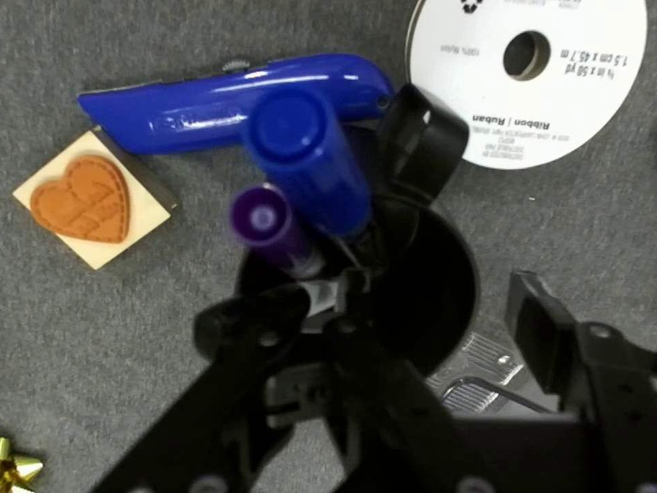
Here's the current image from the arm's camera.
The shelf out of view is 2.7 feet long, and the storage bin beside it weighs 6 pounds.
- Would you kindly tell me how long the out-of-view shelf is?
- 2.7 feet
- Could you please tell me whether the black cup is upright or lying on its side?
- The black cup is standing upright, with its opening facing the camera.
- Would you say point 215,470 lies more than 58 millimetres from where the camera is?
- yes
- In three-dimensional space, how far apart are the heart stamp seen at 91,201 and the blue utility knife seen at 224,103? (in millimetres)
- 82 millimetres
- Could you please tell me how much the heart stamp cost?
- I'm sorry, but the photo doesn't show what the heart stamp cost, so I can't tell.
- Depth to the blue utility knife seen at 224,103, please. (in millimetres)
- 225 millimetres
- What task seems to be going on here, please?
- Handling items in a black cup
